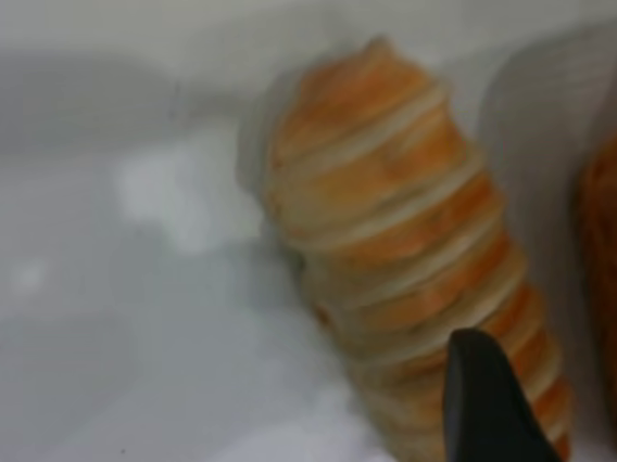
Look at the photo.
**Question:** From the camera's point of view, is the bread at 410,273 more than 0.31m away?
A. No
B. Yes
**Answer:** A

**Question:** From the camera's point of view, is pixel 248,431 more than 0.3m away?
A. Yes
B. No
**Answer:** B

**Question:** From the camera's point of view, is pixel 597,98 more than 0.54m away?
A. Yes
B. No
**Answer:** B

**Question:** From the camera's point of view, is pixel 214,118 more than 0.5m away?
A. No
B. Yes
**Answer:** A

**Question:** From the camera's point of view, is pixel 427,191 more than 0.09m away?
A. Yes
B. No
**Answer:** A

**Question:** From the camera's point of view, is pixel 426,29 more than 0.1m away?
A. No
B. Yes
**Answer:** B

